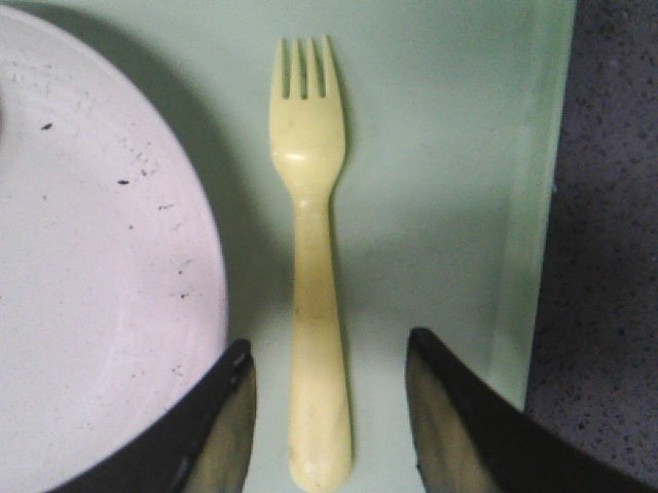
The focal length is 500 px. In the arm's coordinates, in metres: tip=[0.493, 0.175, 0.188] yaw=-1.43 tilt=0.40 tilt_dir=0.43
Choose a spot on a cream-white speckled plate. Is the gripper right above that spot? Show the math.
Cream-white speckled plate: pixel (94, 267)
Where the gripper would land: (358, 327)
Error right in the image ≈ -0.093 m
Error up in the image ≈ 0.023 m
Image right, in the arm's axes = (cos(yaw), sin(yaw)) = (cos(-1.43), sin(-1.43)) = (0.140, -0.990)
Image up, in the arm's axes = (-sin(yaw), cos(yaw)) = (0.990, 0.140)
Move = error right * image right + error up * image up = -0.093 * (0.140, -0.990) + 0.023 * (0.990, 0.140) = (0.010, 0.095) m
Target = tip + move = (0.493, 0.175) + (0.010, 0.095) = (0.503, 0.270) m
Length of the move = sqrt(0.010^2 + 0.095^2) = 0.096 m
Lined up (within 0.02 m)? 0.096 >= 0.02, so no
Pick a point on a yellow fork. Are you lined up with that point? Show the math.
Yellow fork: pixel (311, 267)
Where the gripper would land: (358, 327)
Error right in the image ≈ -0.015 m
Error up in the image ≈ 0.021 m
Image right, in the arm's axes = (cos(yaw), sin(yaw)) = (cos(-1.43), sin(-1.43)) = (0.140, -0.990)
Image up, in the arm's axes = (-sin(yaw), cos(yaw)) = (0.990, 0.140)
Move = error right * image right + error up * image up = -0.015 * (0.140, -0.990) + 0.021 * (0.990, 0.140) = (0.019, 0.018) m
Target = tip + move = (0.493, 0.175) + (0.019, 0.018) = (0.512, 0.193) m
Length of the move = sqrt(0.019^2 + 0.018^2) = 0.026 m
Lined up (within 0.02 m)? 0.026 >= 0.02, so no
